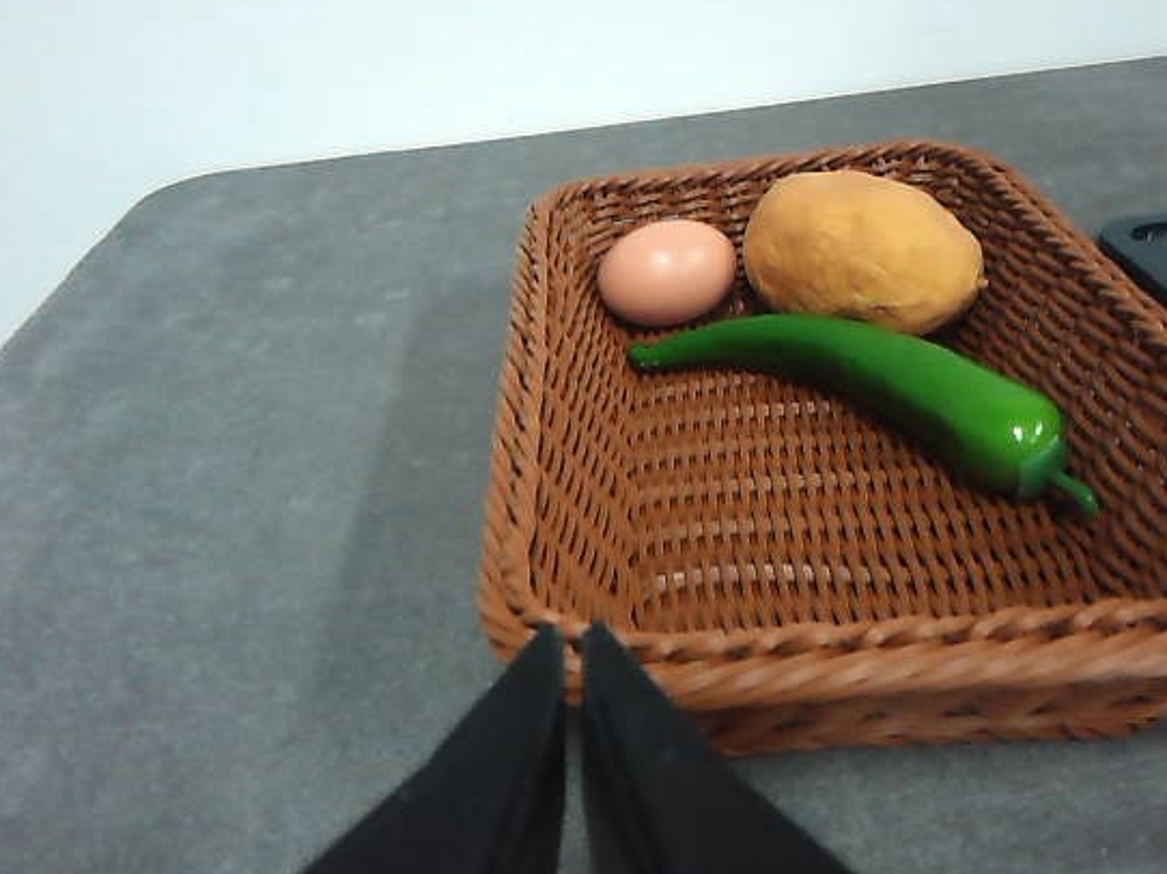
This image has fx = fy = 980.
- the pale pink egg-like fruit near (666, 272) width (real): 6 centimeters
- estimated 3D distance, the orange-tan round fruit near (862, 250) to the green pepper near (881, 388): 6 centimeters
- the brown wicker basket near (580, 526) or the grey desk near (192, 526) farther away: the grey desk
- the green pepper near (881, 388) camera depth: 32 centimeters
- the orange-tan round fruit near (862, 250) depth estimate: 36 centimeters
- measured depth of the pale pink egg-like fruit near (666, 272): 40 centimeters
